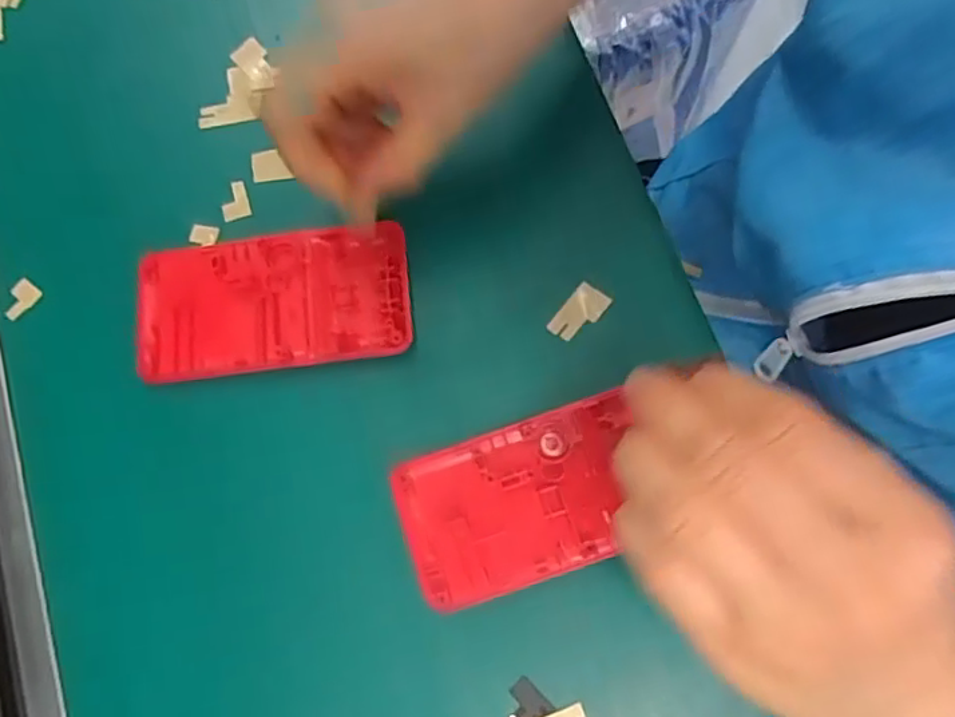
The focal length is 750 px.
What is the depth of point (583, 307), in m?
0.332
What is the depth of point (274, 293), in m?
0.328
